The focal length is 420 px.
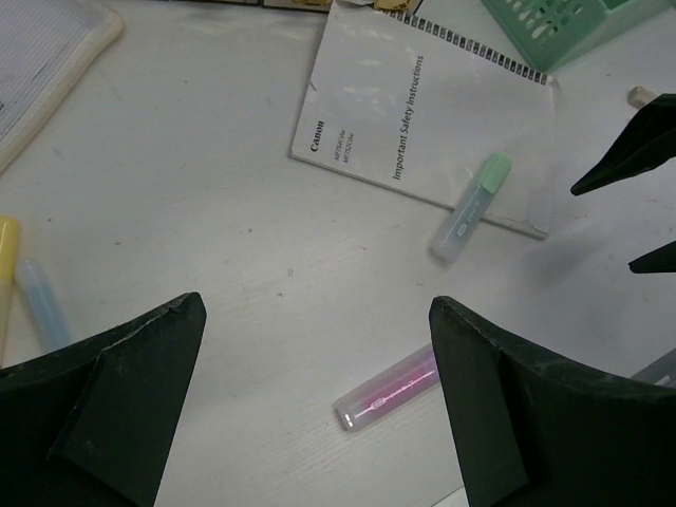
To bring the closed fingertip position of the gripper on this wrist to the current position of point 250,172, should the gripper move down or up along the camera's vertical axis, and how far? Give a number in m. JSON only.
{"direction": "up", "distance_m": 0.086}

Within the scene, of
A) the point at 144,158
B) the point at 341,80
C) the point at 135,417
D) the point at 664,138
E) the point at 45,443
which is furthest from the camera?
the point at 341,80

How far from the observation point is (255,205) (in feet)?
1.082

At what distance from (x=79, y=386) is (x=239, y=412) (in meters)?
0.226

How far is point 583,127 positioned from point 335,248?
0.331 meters

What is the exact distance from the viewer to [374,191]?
0.362 meters

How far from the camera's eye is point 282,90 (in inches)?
14.30

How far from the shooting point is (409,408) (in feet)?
1.057

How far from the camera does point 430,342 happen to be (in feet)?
1.116

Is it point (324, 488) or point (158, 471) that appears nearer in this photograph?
point (158, 471)

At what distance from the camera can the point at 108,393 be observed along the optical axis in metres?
0.089

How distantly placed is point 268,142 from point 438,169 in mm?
156

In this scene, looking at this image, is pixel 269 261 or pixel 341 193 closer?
pixel 269 261

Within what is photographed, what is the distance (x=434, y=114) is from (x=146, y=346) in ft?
1.177

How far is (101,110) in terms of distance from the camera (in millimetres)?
316

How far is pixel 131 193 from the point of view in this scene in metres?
0.306

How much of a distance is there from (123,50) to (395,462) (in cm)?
38.8

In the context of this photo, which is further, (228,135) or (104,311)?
(228,135)

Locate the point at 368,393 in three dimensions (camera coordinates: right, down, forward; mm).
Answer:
(29, 102, 312)

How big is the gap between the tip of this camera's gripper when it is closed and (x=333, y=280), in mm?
182

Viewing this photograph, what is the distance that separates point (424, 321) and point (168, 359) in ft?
0.844

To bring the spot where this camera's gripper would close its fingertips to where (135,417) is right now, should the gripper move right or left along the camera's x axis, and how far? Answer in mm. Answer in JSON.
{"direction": "left", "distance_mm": 42}

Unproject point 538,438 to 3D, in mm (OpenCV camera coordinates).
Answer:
(37, 32, 72)

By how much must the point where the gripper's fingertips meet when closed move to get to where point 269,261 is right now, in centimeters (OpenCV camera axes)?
(-4.1, -1.4, 17.2)

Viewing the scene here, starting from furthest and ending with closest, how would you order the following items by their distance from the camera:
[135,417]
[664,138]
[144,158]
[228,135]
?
[228,135], [144,158], [664,138], [135,417]

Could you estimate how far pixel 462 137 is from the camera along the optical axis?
39.6 centimetres

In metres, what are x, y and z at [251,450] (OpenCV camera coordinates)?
(-0.054, 0.133, 0.284)
